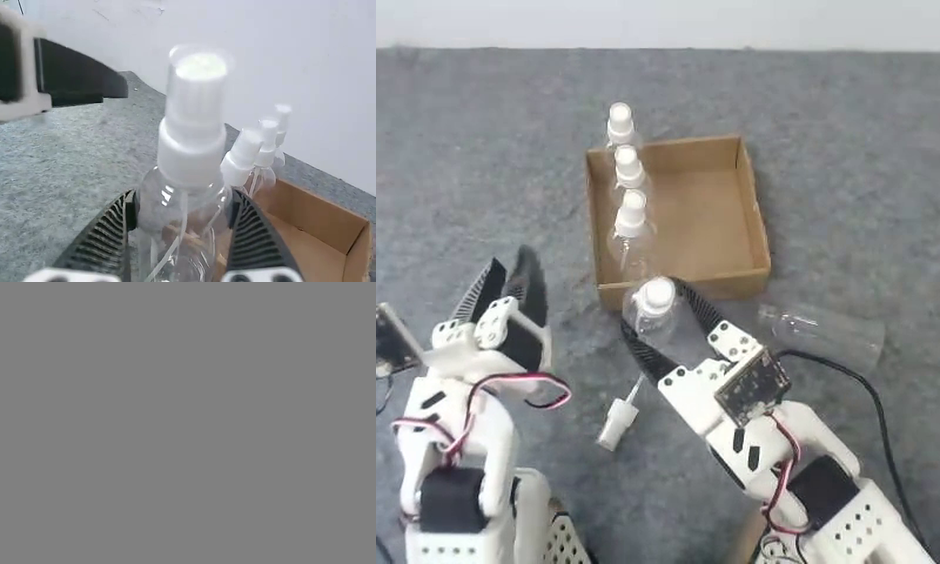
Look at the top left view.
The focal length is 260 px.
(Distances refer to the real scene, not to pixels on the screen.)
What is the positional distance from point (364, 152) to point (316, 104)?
98mm

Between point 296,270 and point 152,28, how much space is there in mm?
618

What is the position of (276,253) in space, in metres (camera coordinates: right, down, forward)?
(0.026, 0.035, 0.084)

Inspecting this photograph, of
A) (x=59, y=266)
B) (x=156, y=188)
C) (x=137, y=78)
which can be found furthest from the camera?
(x=137, y=78)

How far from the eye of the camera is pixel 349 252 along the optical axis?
0.909ft

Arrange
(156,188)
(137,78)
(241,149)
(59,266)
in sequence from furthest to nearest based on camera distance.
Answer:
(137,78) > (241,149) > (156,188) > (59,266)

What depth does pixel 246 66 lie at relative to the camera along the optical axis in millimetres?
481

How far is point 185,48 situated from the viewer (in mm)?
555

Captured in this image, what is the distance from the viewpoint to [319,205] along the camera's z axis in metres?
0.284

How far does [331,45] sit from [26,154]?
0.447m

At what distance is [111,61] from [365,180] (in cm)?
65.5

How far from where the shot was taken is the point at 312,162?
0.441 m

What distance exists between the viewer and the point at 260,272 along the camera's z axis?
7.5cm

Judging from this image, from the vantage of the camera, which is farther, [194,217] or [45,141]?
[45,141]

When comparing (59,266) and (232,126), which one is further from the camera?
(232,126)

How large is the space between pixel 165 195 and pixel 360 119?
0.376 meters

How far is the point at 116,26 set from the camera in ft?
2.225

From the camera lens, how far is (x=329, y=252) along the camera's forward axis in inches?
11.24

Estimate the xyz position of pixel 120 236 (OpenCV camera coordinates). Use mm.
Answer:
(-26, 34, 95)

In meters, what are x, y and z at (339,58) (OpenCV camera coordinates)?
(0.212, -0.122, 0.387)

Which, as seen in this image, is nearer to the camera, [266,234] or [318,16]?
[266,234]

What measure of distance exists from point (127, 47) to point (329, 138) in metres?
0.520

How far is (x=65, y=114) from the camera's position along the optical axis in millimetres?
440
